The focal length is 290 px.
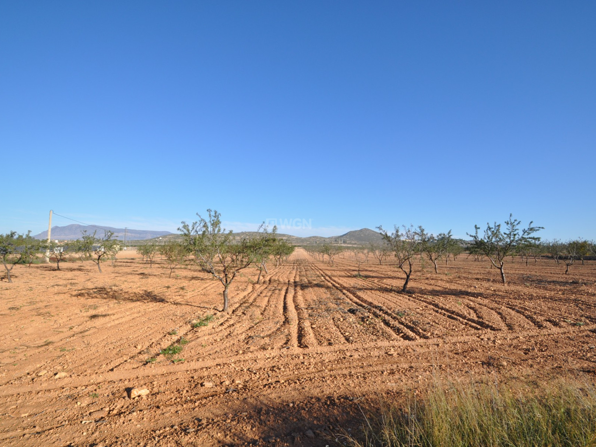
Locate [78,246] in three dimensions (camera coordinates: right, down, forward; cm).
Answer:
(-2559, 269, 3315)

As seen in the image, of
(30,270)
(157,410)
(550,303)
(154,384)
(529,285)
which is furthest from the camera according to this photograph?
(30,270)

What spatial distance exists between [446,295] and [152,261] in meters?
47.9

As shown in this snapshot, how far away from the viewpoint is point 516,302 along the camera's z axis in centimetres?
1556

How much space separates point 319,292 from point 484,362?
1250 centimetres

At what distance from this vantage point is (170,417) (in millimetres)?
5095

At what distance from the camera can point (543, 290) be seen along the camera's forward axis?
2042cm

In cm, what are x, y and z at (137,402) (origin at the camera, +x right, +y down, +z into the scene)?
(-316, 352, 564)

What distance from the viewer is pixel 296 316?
41.7ft

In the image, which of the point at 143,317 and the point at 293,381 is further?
the point at 143,317

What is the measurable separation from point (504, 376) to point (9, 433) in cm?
964

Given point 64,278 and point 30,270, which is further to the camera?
point 30,270

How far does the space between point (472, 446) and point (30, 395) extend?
8.04 metres

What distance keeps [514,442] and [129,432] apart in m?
5.53

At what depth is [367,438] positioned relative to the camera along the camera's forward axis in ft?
12.8

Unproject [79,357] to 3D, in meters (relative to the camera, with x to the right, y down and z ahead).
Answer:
(-6.02, 3.69, 7.85)

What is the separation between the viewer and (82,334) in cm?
978

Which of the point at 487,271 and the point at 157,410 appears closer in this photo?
the point at 157,410

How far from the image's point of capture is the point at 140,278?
25981 millimetres

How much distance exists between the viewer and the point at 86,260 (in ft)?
171

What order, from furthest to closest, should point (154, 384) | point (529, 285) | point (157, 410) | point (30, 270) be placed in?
point (30, 270), point (529, 285), point (154, 384), point (157, 410)

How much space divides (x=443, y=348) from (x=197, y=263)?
34.0ft

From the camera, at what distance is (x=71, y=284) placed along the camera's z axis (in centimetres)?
2134
